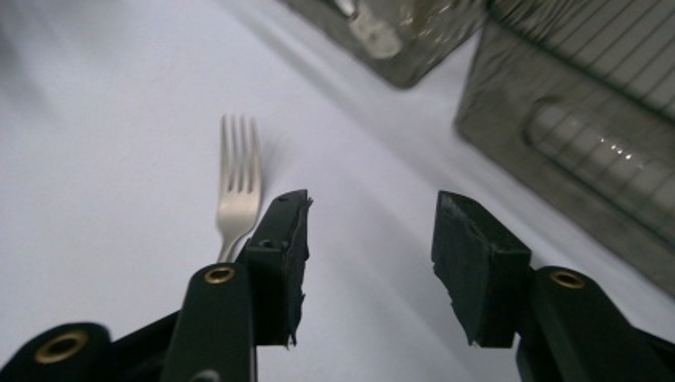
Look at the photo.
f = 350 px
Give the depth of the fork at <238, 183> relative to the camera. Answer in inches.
7.5 in
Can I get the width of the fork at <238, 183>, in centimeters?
2.4 cm
